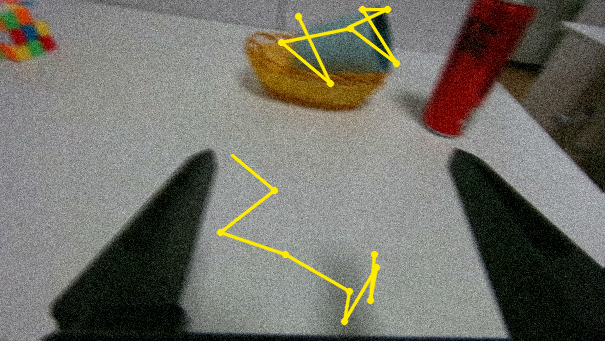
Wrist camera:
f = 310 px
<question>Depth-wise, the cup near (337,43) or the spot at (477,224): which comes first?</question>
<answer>The spot at (477,224)</answer>
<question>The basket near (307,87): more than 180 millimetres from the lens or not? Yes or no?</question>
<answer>Yes</answer>
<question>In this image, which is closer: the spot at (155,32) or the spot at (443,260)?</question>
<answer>The spot at (443,260)</answer>
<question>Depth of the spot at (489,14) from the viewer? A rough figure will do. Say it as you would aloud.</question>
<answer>Two hundred eighty-one millimetres</answer>
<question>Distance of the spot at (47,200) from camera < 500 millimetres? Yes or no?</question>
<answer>Yes</answer>
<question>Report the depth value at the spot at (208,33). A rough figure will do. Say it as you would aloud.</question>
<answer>Five hundred forty-four millimetres</answer>
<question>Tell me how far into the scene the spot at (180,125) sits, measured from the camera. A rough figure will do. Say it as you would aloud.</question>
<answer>Three hundred twenty-four millimetres</answer>
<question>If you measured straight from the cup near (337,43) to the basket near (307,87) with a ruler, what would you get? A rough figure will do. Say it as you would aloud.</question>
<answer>Fifty-eight millimetres</answer>
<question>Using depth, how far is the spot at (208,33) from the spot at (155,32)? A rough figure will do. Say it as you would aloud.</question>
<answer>Eighty-six millimetres</answer>
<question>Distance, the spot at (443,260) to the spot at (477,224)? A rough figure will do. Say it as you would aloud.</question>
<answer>One hundred forty-seven millimetres</answer>
